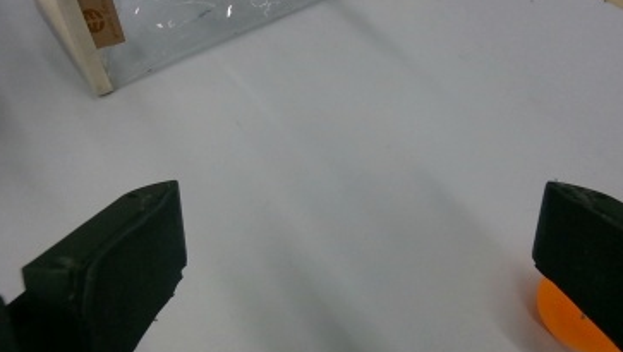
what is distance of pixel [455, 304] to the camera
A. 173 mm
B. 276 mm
A
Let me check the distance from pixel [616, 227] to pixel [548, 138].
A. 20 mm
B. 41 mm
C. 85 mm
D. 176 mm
D
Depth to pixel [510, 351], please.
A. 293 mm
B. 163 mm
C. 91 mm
B
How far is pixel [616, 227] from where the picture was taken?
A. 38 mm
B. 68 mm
B
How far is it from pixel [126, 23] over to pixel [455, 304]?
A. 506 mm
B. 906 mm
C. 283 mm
C
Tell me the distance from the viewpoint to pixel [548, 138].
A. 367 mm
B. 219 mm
B
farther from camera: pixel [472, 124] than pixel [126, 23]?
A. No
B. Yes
A
